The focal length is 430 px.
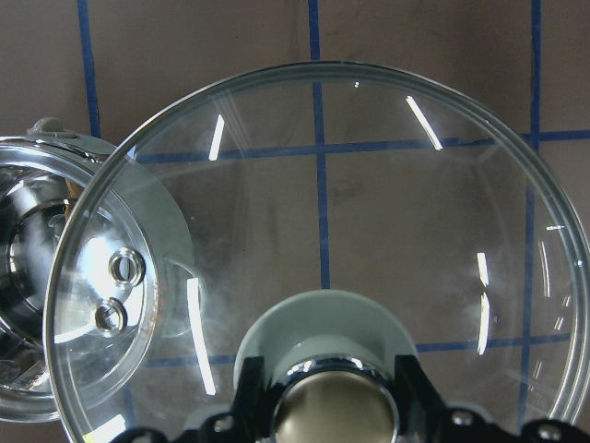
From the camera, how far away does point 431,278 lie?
44.0cm

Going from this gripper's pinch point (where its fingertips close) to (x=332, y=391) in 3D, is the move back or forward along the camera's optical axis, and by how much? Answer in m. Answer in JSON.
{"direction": "back", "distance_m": 0.031}

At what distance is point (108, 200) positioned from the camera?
0.608 feet

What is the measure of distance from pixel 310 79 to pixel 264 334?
0.105m

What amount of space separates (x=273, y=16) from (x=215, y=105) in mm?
317

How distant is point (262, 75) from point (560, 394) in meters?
0.194

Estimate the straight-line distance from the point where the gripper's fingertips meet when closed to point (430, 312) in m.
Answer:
0.346

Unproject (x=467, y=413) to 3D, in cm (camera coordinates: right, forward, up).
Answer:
(4.3, 11.1, -5.1)

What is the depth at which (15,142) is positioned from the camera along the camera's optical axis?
34.0cm

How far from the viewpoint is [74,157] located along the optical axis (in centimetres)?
34.6

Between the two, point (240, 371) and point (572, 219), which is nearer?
point (240, 371)

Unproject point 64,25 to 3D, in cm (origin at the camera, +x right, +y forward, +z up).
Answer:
(-25.0, 44.7, 20.4)

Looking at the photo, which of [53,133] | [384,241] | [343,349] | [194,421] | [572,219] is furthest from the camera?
[384,241]

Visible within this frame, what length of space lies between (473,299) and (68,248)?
1.427ft

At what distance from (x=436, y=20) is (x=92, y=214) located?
1.360 ft

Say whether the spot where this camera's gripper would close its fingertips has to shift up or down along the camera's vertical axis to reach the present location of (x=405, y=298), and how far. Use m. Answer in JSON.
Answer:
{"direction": "down", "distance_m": 0.025}

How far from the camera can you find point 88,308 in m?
0.191

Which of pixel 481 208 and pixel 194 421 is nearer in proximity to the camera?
pixel 194 421

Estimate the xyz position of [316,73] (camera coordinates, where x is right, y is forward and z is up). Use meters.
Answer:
(0.007, 0.177, 0.060)

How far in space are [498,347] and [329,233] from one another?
238 millimetres

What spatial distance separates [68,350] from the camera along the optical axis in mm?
186

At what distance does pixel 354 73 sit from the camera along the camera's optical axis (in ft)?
0.576

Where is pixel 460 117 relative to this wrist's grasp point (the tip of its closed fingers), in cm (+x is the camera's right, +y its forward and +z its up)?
(5.7, 2.1, 10.3)

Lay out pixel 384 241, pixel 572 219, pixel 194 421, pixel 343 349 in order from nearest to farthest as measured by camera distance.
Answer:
pixel 343 349
pixel 572 219
pixel 194 421
pixel 384 241

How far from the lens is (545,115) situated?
1.532ft

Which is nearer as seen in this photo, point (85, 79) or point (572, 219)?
point (572, 219)

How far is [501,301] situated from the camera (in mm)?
473
